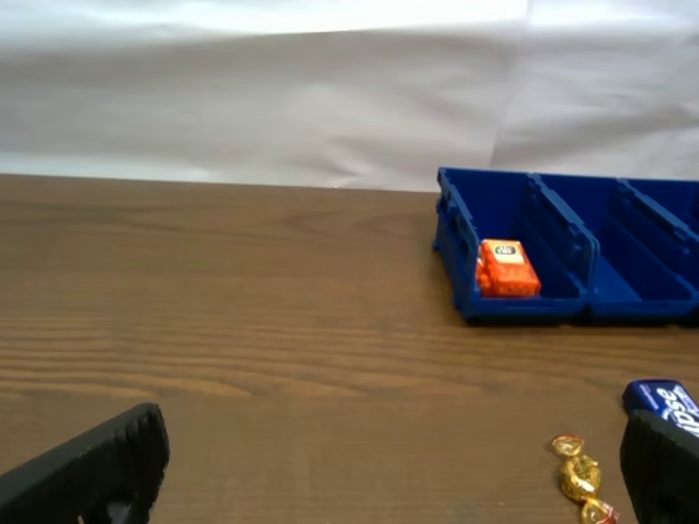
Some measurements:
The tray at pixel [628, 284] lies roughly 439mm from the fingertips.
Measured along the approach axis, the fingertips are short of the orange candy at pixel [507, 270] by 283mm.
